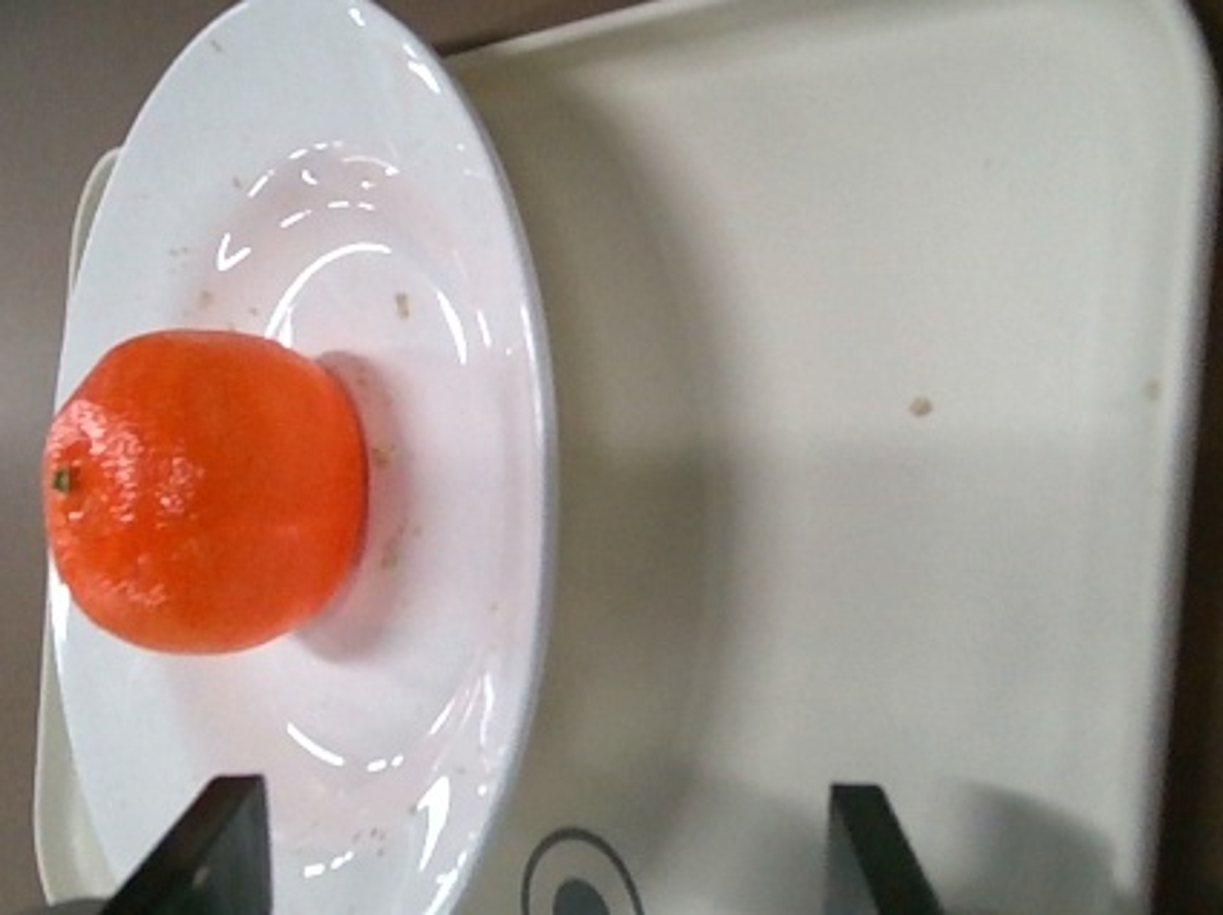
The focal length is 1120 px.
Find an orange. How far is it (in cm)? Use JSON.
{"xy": [205, 490], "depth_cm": 22.6}
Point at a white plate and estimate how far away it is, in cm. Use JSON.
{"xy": [320, 208], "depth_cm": 26.5}
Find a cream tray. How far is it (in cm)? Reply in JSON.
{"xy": [910, 297], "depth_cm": 16.9}
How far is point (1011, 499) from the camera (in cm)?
15.6
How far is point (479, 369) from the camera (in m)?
0.228
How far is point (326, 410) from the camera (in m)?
0.247
